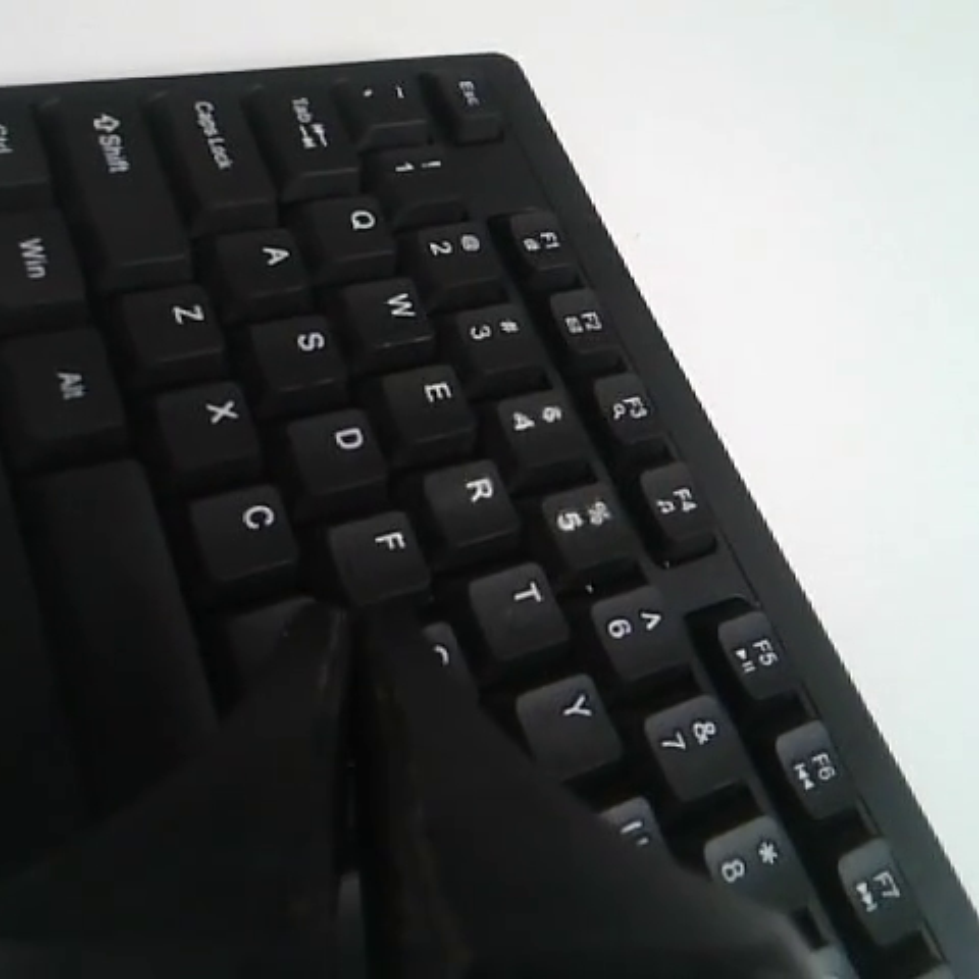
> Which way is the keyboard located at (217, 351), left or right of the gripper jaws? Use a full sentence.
To reach the keyboard located at (217, 351), the hand has to go left.
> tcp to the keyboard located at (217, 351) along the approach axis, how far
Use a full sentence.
The gripper's remaining advance to be level with the keyboard located at (217, 351) is 6.1 centimetres.
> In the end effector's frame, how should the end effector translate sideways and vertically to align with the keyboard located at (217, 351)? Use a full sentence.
The sideways and vertical offset from the gripper's axis to the keyboard located at (217, 351) is 2.1 centimetres left and 3.1 centimetres up.
